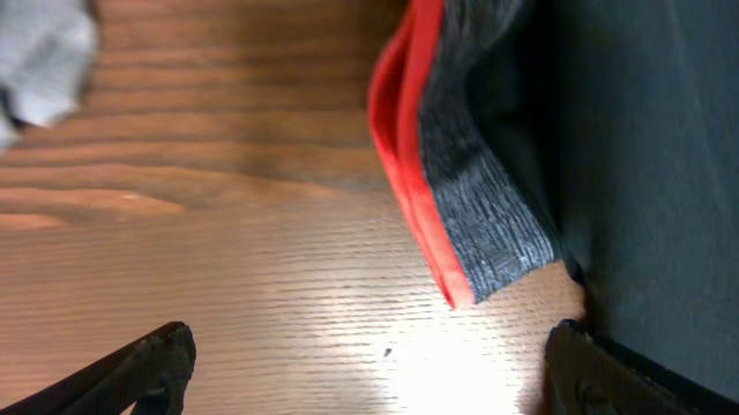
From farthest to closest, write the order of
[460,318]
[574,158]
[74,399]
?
[460,318] > [574,158] > [74,399]

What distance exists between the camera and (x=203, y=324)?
0.610ft

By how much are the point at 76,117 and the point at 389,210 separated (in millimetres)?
150

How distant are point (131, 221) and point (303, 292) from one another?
3.50 inches

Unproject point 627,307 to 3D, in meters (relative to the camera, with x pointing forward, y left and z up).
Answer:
(0.169, -0.116, -0.045)

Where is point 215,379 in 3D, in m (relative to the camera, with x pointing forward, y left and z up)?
(0.191, 0.081, -0.088)

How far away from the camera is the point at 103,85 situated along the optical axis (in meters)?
0.17

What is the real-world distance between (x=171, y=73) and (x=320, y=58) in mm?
67

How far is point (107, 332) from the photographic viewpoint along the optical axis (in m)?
0.19

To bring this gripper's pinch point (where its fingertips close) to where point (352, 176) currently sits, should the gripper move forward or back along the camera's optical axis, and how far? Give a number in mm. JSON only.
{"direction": "forward", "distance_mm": 77}

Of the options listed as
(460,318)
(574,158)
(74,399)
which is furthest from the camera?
(460,318)

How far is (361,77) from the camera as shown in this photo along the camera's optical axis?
0.17 metres

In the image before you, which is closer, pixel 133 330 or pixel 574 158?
pixel 574 158

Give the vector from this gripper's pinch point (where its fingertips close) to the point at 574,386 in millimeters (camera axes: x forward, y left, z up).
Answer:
(-11, -46, -7)

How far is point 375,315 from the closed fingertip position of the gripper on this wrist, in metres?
0.09

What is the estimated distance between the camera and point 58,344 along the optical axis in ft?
0.62

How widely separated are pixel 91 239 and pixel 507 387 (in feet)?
0.71

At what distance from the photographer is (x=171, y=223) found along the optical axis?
0.583 ft

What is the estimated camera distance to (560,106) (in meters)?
0.15

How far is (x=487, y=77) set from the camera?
0.511 feet

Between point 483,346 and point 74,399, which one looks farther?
point 483,346

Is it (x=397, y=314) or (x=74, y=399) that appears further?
(x=397, y=314)

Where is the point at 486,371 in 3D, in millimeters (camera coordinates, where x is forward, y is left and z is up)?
(186, -57, -82)

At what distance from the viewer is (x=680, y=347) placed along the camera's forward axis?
0.17m

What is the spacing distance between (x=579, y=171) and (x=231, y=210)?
155mm

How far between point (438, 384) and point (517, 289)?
0.06 meters

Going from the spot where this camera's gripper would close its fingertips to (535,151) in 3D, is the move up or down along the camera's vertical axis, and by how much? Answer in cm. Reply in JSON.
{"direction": "up", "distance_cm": 5.8}
